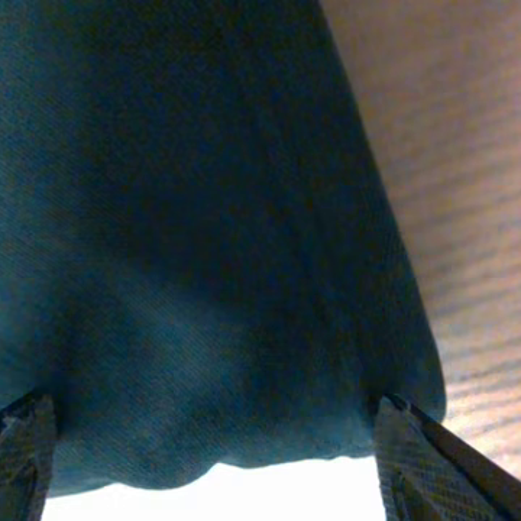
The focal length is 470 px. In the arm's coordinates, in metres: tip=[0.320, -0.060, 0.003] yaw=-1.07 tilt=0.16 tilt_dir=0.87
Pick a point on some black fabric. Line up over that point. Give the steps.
Black fabric: pixel (73, 212)
Spot straight below the gripper: (217, 403)
Gap right in the image ≈ -0.031 m
Gap up in the image ≈ 0.042 m
Image right, in the arm's axes = (cos(yaw), sin(yaw)) = (cos(-1.07), sin(-1.07)) = (0.480, -0.877)
Image up, in the arm's axes = (-sin(yaw), cos(yaw)) = (0.877, 0.480)
Move = gap right · image right + gap up · image up = -0.031 · (0.480, -0.877) + 0.042 · (0.877, 0.480) = (0.022, 0.047) m
Goal = tip + move = (0.320, -0.060) + (0.022, 0.047) = (0.342, -0.013) m
Length of the move = √(0.022² + 0.047²) = 0.052 m
Lined up to begin with (within 0.02 m)? 0.052 ≥ 0.02, so no
